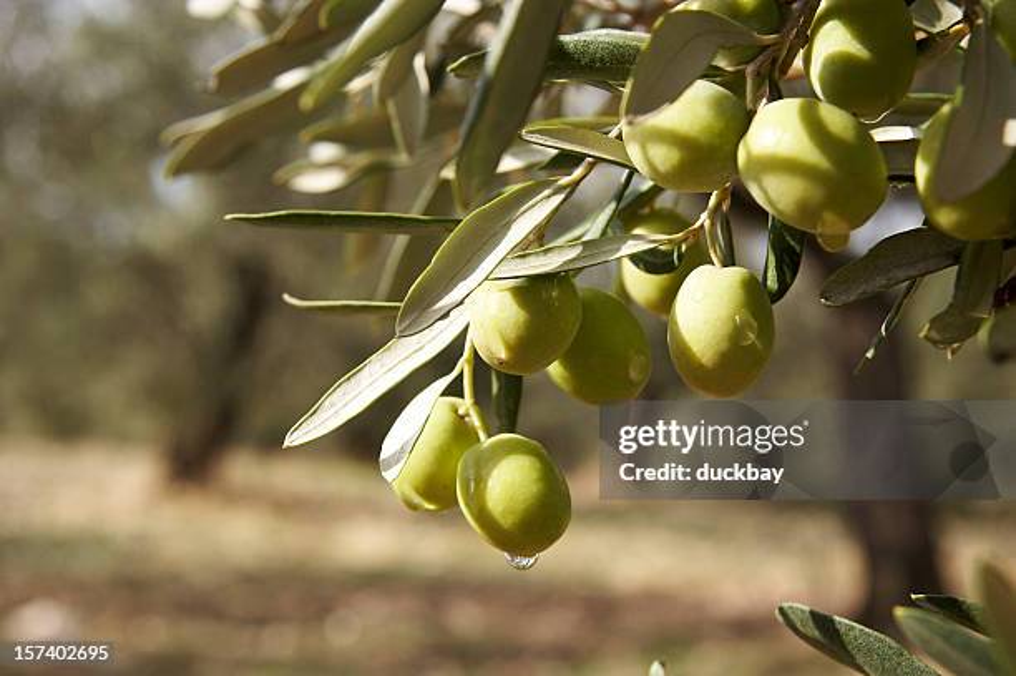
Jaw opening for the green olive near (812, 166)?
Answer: About 1.9 cm.
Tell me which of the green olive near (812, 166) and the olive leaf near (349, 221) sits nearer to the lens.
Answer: The green olive is the nearer one.
